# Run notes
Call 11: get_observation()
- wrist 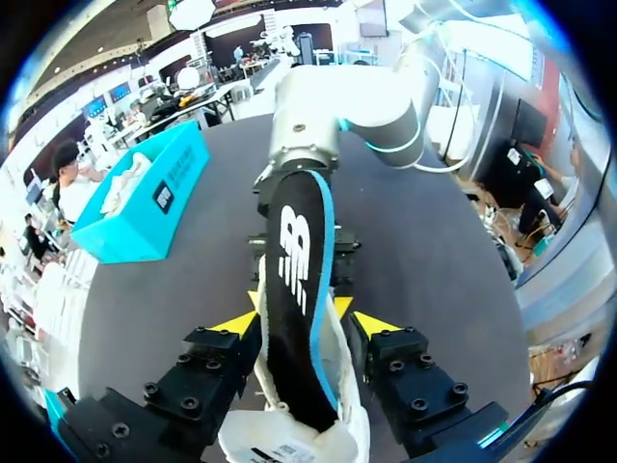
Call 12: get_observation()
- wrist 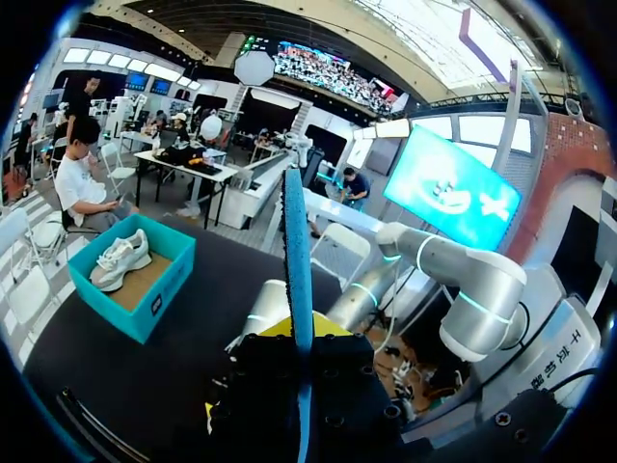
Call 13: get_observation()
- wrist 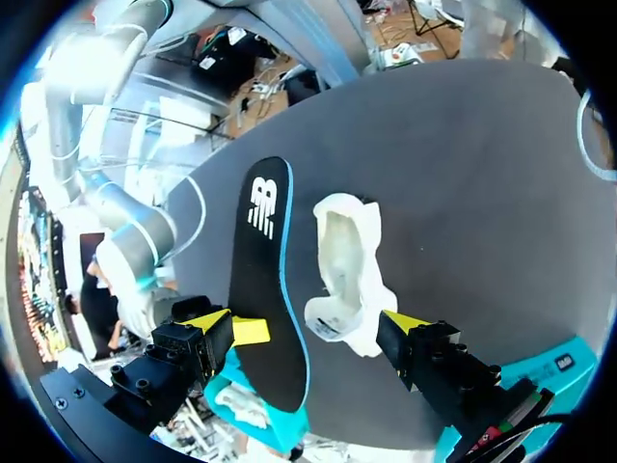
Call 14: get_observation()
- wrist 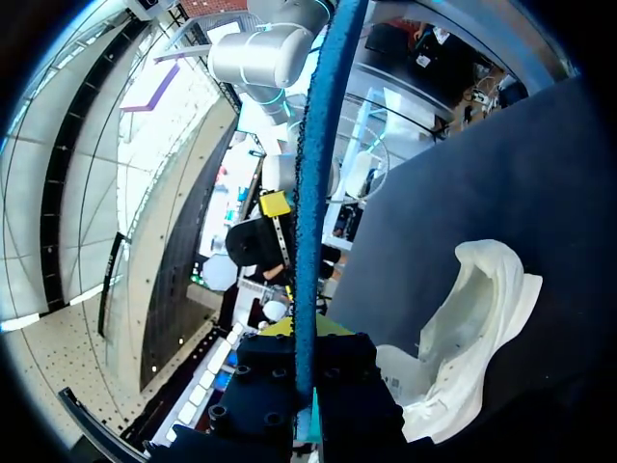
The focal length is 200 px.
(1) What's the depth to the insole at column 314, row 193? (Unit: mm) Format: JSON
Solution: {"answer_mm": 52}
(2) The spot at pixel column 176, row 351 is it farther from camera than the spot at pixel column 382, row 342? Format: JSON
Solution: {"answer": true}
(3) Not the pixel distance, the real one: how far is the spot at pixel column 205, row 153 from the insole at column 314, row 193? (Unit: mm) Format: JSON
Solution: {"answer_mm": 6819}
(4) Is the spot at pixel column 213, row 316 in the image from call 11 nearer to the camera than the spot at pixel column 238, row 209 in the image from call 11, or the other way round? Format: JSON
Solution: {"answer": "spot at pixel column 213, row 316 in the image from call 11"}
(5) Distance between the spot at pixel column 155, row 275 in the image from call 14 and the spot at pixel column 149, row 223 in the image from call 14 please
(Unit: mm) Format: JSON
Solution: {"answer_mm": 1507}
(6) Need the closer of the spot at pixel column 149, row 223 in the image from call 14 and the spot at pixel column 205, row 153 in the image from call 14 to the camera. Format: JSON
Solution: {"answer": "spot at pixel column 149, row 223 in the image from call 14"}
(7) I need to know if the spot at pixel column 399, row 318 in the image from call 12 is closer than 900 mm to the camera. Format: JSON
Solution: {"answer": false}
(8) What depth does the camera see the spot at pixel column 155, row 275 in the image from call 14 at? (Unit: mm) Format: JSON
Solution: {"answer_mm": 4617}
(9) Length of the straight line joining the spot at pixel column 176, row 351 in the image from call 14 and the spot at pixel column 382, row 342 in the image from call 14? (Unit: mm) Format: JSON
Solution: {"answer_mm": 9033}
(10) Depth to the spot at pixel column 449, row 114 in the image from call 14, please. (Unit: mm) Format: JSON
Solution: {"answer_mm": 1285}
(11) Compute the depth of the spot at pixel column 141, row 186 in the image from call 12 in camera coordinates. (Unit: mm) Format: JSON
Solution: {"answer_mm": 2364}
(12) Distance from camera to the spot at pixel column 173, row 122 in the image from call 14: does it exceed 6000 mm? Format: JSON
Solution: {"answer": false}
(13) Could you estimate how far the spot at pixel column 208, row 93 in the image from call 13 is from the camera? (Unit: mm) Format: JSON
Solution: {"answer_mm": 1349}
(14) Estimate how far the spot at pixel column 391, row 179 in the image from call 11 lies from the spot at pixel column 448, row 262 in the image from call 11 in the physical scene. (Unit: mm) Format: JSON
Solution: {"answer_mm": 210}
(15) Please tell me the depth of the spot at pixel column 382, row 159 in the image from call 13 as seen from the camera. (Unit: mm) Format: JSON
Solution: {"answer_mm": 335}
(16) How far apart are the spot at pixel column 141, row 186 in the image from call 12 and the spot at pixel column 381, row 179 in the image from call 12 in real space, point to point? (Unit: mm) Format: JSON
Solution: {"answer_mm": 5462}
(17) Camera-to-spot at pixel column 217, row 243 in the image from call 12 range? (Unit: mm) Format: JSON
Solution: {"answer_mm": 880}
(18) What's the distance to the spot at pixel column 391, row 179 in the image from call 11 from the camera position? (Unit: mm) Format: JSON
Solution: {"answer_mm": 395}
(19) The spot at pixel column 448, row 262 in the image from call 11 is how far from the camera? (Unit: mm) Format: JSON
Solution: {"answer_mm": 270}
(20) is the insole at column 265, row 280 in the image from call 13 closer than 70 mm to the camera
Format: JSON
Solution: {"answer": false}
